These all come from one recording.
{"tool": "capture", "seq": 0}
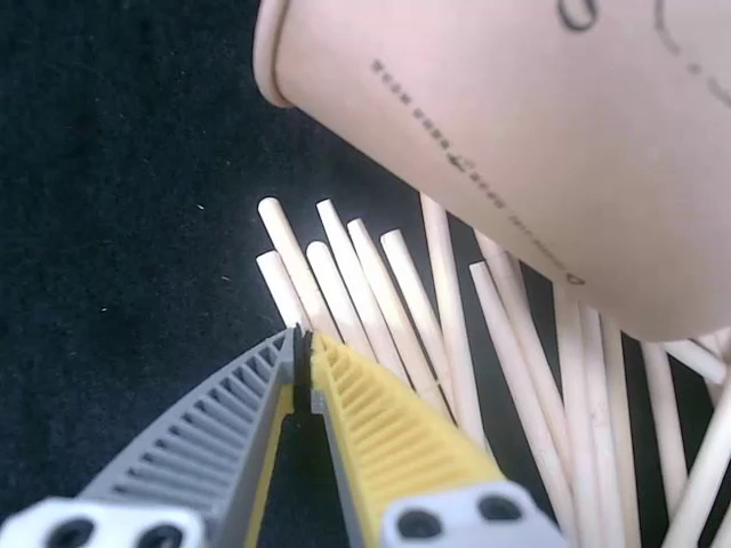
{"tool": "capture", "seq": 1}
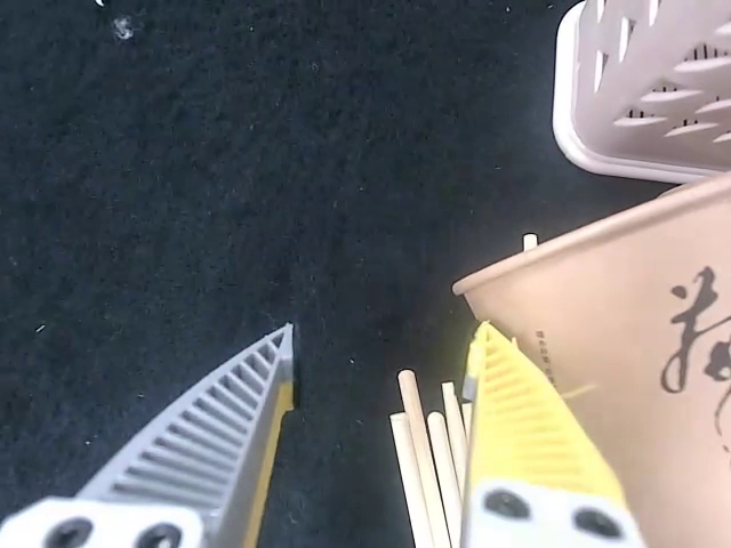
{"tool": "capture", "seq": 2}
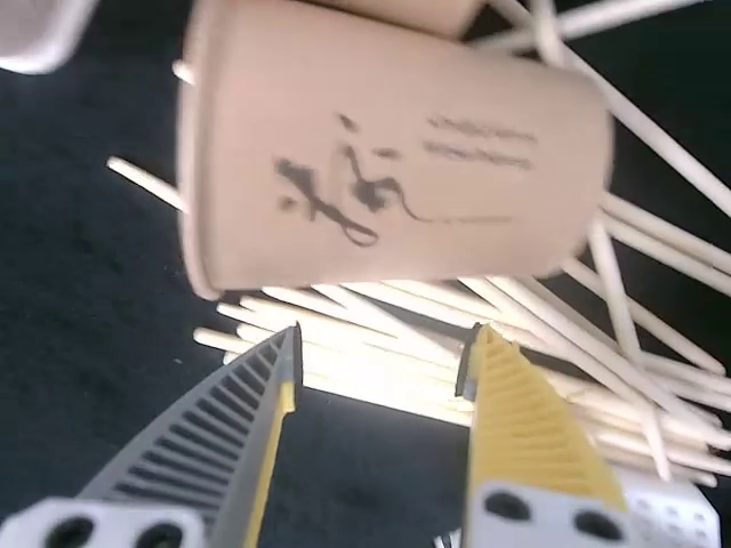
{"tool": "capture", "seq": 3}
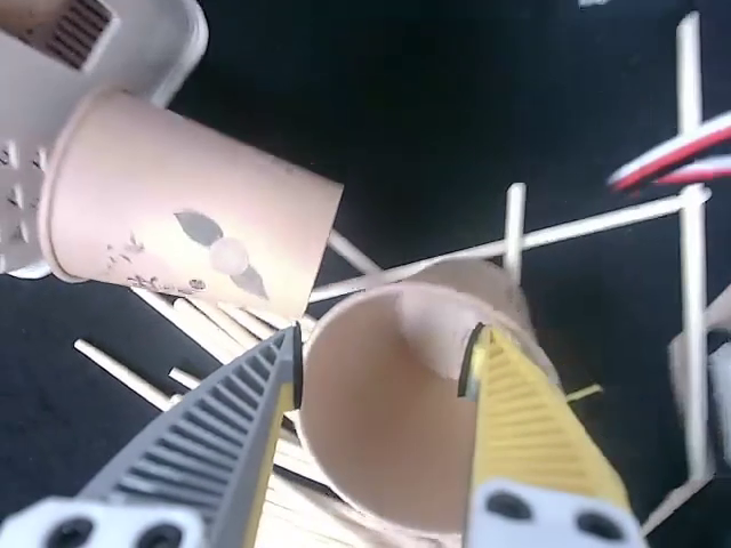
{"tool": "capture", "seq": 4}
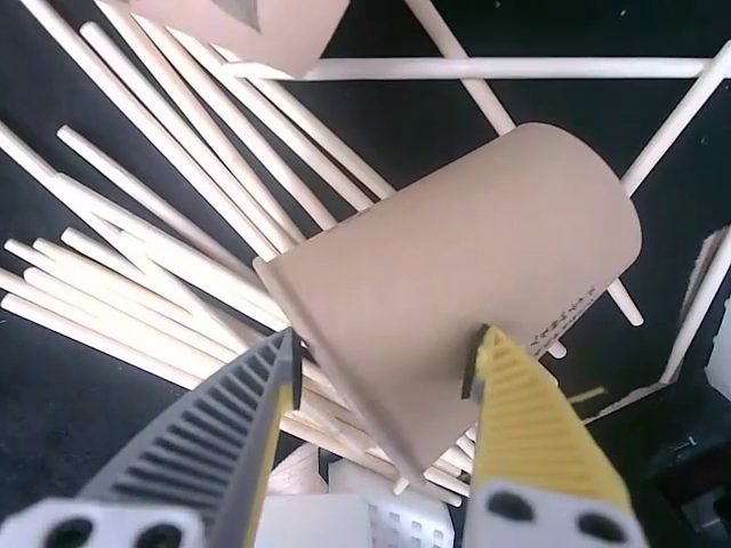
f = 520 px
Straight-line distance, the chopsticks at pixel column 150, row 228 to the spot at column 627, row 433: 20.8 centimeters.
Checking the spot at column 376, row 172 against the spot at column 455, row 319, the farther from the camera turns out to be the spot at column 376, row 172.
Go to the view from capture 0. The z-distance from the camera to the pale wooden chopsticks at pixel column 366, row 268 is 13.4 centimeters.
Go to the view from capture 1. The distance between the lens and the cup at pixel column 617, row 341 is 11.1 centimeters.
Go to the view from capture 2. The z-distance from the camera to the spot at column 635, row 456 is 19.7 centimeters.
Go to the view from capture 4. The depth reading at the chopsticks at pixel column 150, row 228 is 17.7 centimeters.
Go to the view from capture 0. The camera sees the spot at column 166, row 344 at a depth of 13.3 centimeters.
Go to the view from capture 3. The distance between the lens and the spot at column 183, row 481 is 8.3 centimeters.
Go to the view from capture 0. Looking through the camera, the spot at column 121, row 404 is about 13.2 centimeters away.
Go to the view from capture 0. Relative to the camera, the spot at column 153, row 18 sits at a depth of 13.8 centimeters.
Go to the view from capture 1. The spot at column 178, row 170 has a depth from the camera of 18.8 centimeters.
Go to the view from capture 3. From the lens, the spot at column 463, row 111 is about 22.8 centimeters away.
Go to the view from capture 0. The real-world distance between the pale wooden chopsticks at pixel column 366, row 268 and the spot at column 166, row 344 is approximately 5.5 centimeters.
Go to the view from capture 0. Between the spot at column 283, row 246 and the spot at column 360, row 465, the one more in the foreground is the spot at column 360, row 465.
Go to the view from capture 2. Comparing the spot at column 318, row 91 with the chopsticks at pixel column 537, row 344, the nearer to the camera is the spot at column 318, row 91.
